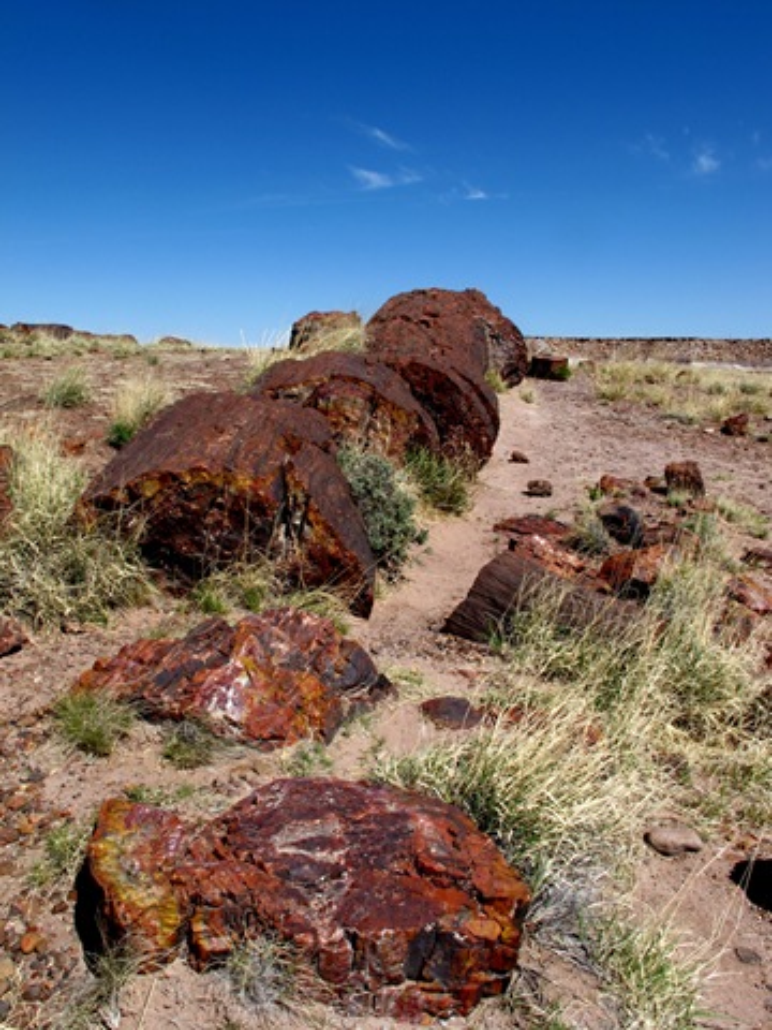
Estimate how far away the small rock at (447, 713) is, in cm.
427.0
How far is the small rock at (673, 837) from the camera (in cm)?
366.8
